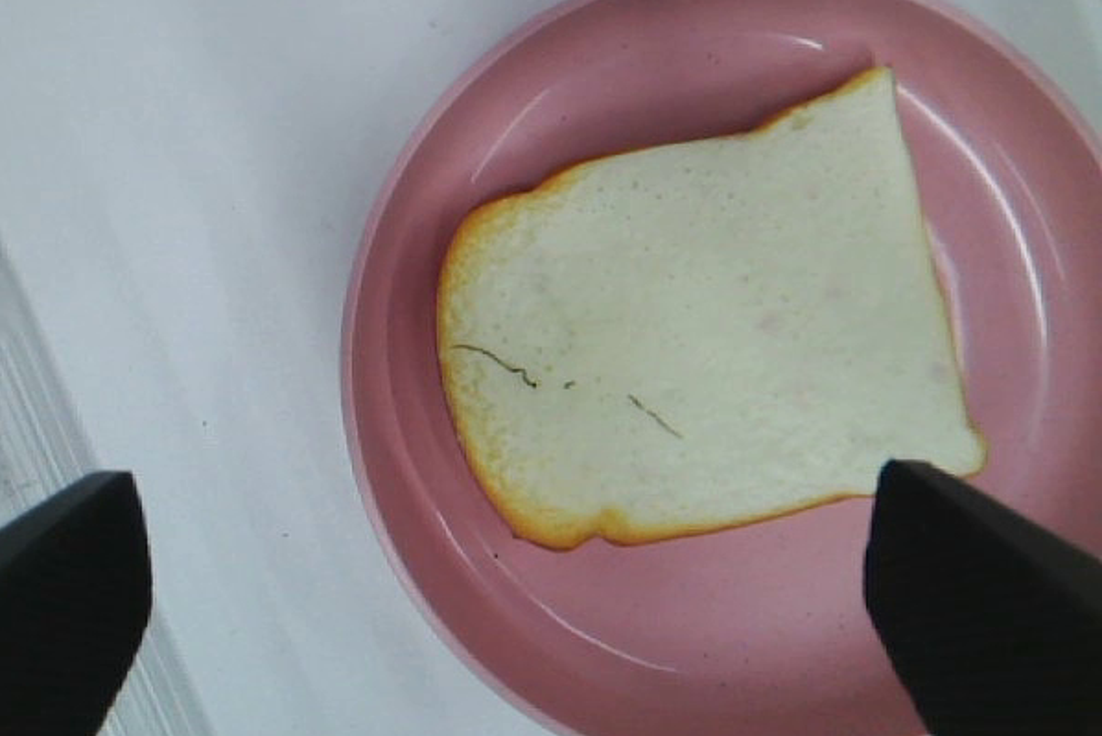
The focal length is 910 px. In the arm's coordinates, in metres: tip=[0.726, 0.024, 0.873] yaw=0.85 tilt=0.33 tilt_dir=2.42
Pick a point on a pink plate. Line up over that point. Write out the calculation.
Pink plate: pixel (719, 653)
Where the gripper would land: (499, 397)
Gap right in the image ≈ 0.063 m
Gap up in the image ≈ -0.074 m
Image right, in the arm's axes = (cos(yaw), sin(yaw)) = (cos(0.85), sin(0.85)) = (0.660, 0.751)
Image up, in the arm's axes = (-sin(yaw), cos(yaw)) = (-0.751, 0.660)
Move = gap right × image right + gap up × image up = 0.063 × (0.660, 0.751) + (-0.074) × (-0.751, 0.660) = (0.097, -0.002) m
New position = tip + move = (0.726, 0.024) + (0.097, -0.002) = (0.823, 0.022) m
Distance to move = √(0.097² + (-0.002)²) = 0.097 m
Lined up before moving (within 0.02 m)? 0.097 ≥ 0.02, so no
